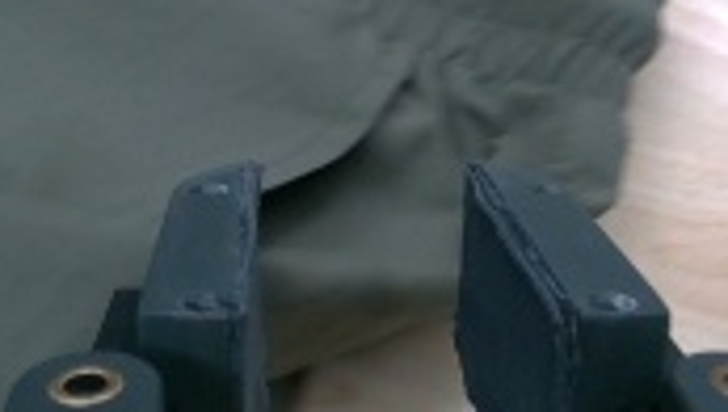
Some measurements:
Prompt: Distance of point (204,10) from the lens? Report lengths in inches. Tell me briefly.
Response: Estimated at 8.8 inches.

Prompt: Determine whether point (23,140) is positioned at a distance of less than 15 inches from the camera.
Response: yes

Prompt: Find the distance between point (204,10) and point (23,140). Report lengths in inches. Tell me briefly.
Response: My estimate is 2.2 inches.

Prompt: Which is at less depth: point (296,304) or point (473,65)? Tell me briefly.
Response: point (296,304)

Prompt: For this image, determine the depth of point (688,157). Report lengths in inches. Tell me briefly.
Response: Approximately 8.5 inches.

